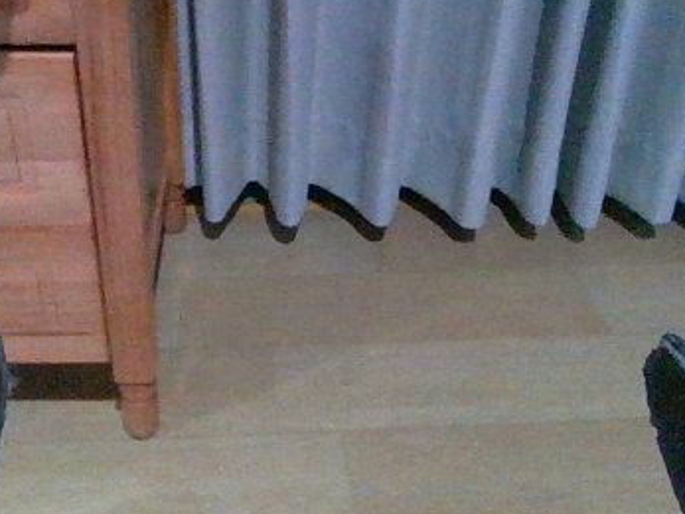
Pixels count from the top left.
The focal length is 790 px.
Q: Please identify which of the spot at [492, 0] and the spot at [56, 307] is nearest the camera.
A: spot at [56, 307]
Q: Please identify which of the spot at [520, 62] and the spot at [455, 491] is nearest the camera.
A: spot at [455, 491]
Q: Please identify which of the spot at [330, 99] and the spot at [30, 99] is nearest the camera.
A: spot at [30, 99]
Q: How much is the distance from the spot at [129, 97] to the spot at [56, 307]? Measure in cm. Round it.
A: 21
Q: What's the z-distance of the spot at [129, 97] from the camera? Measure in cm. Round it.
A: 55
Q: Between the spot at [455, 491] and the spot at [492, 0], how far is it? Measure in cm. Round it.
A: 52
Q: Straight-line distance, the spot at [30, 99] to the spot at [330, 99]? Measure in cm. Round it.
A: 47
